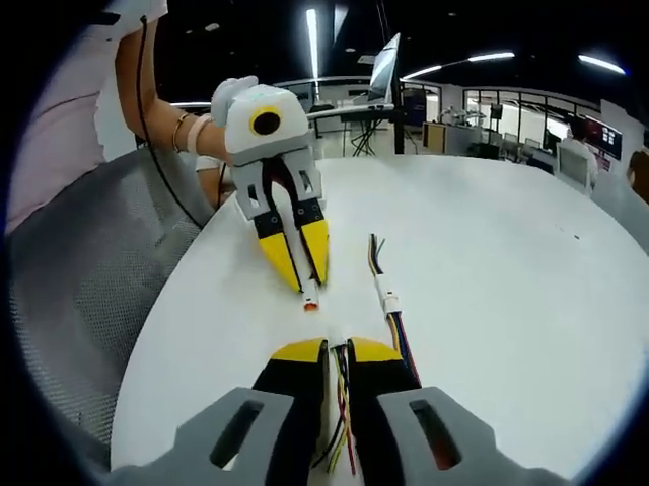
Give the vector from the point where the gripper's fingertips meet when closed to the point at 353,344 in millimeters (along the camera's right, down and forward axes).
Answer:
(1, -1, -17)

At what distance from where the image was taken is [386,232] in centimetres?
22.7

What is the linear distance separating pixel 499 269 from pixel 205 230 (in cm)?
37.2

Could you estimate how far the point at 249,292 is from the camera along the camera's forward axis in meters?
0.170

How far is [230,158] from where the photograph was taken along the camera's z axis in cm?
16.9

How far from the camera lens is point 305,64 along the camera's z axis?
373.9 centimetres

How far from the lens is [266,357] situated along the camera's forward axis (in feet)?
0.391

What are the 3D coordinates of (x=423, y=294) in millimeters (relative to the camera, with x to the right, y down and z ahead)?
(70, 36, 151)

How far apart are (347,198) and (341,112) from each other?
13.74 inches

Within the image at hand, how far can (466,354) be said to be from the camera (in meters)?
0.103

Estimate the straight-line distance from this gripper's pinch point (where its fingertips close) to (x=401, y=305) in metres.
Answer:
0.045

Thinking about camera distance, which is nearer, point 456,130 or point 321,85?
point 456,130

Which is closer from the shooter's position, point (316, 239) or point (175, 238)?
point (316, 239)

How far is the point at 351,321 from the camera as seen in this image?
0.139 m

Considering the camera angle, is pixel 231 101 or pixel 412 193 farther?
pixel 412 193

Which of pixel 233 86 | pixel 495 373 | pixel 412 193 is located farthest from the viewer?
pixel 412 193

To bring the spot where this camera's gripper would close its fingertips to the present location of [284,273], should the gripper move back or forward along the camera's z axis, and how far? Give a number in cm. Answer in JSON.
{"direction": "forward", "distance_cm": 2.9}

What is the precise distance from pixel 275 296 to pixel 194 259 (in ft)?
0.434

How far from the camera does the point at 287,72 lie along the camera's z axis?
3991 millimetres

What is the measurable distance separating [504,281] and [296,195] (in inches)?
7.98

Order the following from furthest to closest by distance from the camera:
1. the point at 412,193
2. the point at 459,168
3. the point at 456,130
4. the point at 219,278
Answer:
the point at 456,130 → the point at 459,168 → the point at 412,193 → the point at 219,278

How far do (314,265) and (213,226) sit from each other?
21.1 cm

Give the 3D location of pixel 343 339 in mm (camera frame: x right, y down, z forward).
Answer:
(7, 59, 128)

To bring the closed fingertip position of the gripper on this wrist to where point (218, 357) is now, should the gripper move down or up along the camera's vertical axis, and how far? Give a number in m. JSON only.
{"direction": "down", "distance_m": 0.021}

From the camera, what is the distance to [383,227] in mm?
237

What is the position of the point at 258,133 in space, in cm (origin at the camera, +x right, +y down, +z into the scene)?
(-6.0, -9.4, 15.1)

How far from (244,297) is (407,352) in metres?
0.131
